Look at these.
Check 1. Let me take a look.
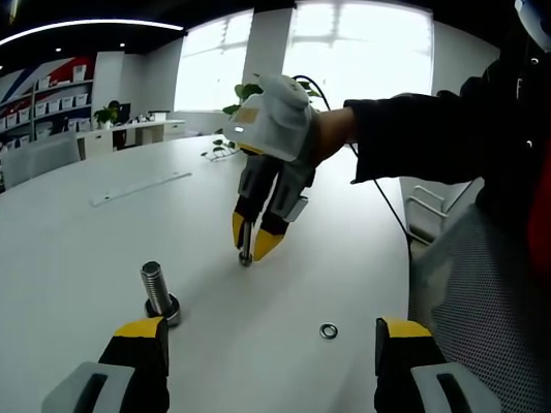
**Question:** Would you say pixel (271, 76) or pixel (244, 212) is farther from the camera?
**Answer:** Pixel (244, 212), it's more distant.

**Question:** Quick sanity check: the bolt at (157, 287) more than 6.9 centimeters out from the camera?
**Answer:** yes

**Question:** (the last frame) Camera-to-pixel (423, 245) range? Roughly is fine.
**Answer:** It's 112 centimeters away.

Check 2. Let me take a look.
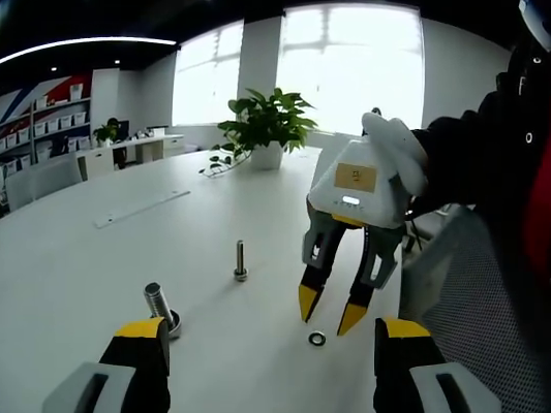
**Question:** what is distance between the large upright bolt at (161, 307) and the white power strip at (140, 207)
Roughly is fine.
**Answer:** About 41 centimeters.

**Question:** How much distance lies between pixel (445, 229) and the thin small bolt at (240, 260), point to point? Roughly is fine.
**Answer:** About 32 centimeters, straight-line.

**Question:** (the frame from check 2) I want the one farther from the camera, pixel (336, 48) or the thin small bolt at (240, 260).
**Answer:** Pixel (336, 48) is further.

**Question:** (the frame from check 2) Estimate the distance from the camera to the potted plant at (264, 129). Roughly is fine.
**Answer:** The depth is 84 centimeters.

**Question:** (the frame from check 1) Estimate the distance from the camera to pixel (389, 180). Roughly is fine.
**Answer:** Roughly 97 centimeters from the viewpoint.

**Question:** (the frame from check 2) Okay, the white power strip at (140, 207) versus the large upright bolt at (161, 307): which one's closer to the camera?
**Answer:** That's the large upright bolt.

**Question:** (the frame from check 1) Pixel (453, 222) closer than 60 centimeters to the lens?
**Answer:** yes

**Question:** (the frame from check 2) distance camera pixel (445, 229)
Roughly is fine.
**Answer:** 27 centimeters from the camera.

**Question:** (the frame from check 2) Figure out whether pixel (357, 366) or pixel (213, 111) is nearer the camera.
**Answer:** The nearer one is pixel (357, 366).

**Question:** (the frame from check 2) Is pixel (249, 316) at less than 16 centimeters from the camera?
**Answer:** no

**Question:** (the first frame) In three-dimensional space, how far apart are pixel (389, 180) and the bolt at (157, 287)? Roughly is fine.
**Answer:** The distance is about 107 centimeters.

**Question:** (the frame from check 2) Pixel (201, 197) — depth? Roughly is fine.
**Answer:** That's 58 centimeters.

